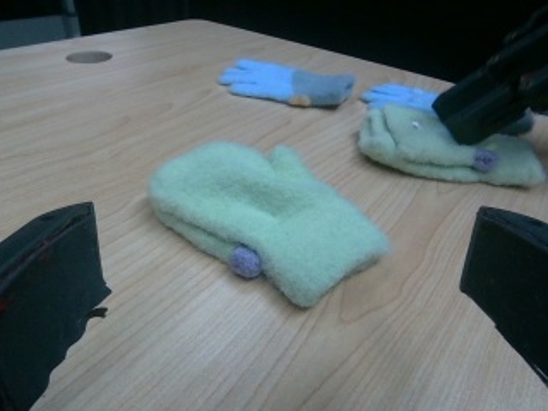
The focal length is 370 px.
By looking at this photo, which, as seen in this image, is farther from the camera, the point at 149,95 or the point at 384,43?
the point at 384,43

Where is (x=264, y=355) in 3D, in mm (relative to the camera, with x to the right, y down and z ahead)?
(-4, 56, 140)

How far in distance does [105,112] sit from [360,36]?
0.420 meters

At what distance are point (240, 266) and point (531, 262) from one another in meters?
0.111

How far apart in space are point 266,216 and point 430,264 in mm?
85

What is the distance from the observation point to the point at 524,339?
3.05 inches

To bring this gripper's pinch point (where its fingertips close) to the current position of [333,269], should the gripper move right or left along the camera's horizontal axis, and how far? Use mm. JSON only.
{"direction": "right", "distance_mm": 23}

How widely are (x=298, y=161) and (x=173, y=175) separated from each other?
2.75 inches

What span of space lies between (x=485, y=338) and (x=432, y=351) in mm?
26

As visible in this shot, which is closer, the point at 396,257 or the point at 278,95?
the point at 396,257

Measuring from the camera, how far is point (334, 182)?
0.796 feet

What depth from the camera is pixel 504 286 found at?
8.2 centimetres

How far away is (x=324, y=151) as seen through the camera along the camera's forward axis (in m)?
0.274

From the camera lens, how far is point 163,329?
0.143 m

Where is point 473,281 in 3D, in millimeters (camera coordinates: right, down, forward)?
(47, 18, 91)

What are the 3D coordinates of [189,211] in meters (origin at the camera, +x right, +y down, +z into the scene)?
(-0.041, 0.003, 0.177)

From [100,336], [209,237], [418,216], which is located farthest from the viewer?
[418,216]

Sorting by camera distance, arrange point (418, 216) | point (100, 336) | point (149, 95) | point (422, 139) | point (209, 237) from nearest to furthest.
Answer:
1. point (100, 336)
2. point (209, 237)
3. point (418, 216)
4. point (422, 139)
5. point (149, 95)

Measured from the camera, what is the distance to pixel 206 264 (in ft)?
0.569

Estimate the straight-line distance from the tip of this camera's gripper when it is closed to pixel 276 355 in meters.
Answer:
0.056

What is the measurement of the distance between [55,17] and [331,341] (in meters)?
1.815

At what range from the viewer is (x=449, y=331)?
0.158 m

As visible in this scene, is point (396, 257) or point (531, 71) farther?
point (531, 71)

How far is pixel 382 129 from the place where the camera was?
10.39 inches

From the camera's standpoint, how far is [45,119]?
276 millimetres

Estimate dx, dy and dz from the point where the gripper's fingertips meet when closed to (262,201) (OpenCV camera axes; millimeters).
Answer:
(-7, -10, 73)

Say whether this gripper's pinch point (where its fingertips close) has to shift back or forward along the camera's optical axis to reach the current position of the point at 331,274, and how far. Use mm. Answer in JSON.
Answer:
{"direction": "forward", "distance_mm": 43}
